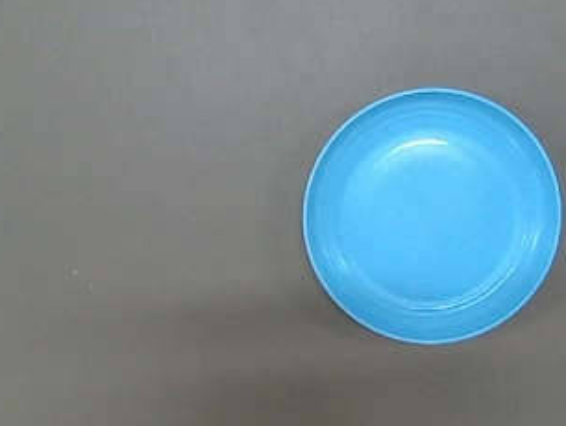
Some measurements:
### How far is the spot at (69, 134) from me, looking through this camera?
Approximately 22.9 inches.

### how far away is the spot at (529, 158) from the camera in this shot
Approximately 21.4 inches.

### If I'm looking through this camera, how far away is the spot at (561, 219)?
Approximately 22.2 inches.

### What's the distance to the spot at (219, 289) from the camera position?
Approximately 23.1 inches.

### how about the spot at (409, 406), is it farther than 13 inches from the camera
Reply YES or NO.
YES.

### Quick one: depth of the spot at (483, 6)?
Approximately 21.6 inches.

